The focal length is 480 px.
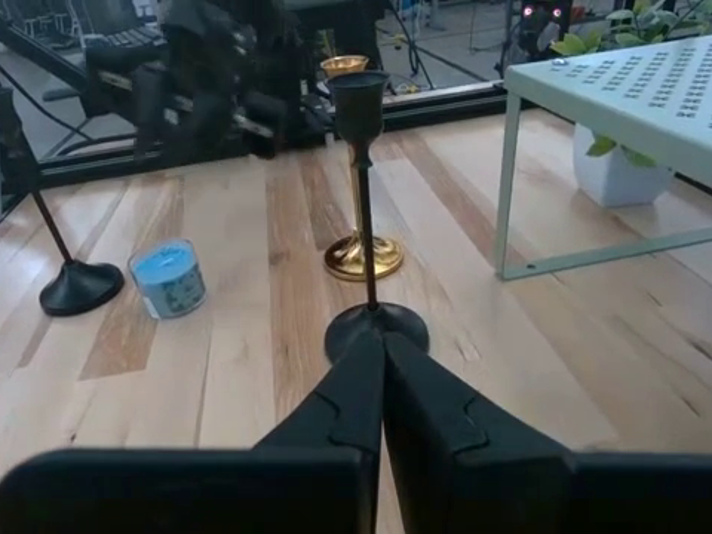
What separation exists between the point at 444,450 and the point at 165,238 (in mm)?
463

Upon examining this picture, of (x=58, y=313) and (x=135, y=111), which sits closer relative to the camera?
(x=58, y=313)

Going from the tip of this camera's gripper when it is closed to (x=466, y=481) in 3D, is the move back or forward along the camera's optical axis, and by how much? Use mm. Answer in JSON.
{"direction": "back", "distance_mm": 54}

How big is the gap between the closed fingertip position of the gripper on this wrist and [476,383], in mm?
193

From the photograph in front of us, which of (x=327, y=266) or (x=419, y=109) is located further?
(x=419, y=109)

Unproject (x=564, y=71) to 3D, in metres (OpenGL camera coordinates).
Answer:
(0.113, 0.106, -0.265)

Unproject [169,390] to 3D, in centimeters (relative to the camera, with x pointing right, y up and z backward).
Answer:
(-11.8, -7.8, -30.0)

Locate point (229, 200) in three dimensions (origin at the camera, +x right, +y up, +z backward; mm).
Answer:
(-141, 73, -533)

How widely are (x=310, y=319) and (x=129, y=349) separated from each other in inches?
5.14

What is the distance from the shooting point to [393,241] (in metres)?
0.42

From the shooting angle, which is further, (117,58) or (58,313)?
(117,58)

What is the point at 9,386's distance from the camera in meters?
0.31

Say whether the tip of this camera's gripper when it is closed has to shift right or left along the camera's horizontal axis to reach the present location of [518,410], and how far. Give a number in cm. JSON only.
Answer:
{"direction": "right", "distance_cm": 8.2}

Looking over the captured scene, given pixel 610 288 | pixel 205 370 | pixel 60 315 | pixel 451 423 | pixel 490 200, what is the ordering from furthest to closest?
pixel 490 200 > pixel 60 315 > pixel 610 288 > pixel 205 370 > pixel 451 423

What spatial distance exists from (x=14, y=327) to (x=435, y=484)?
0.42 m

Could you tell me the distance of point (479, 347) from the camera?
1.015ft

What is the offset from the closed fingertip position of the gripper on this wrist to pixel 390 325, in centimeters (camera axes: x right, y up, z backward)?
(1.6, -1.9, -20.2)

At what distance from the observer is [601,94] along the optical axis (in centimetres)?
22.5

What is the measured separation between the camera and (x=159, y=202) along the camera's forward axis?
0.55 metres

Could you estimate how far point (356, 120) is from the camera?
9.06 inches

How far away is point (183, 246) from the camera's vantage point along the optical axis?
0.38 m

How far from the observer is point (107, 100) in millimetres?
469

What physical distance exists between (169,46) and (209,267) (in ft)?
0.62

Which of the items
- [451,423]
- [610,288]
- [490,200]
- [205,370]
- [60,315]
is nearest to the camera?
[451,423]

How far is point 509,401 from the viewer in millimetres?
272

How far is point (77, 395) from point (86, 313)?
93 millimetres

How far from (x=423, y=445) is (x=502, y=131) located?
0.63 metres
